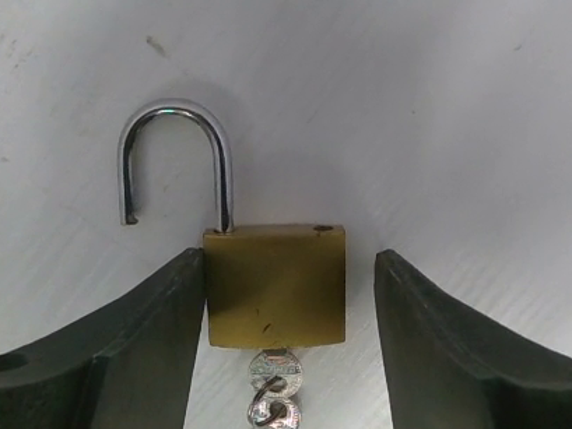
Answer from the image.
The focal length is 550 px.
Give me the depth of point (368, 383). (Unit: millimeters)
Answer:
158
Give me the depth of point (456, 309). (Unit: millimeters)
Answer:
104
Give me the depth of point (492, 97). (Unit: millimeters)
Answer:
137
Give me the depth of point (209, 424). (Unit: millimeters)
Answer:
162
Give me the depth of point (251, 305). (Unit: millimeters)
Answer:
143
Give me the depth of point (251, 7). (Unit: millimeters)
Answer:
132
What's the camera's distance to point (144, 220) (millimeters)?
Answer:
146
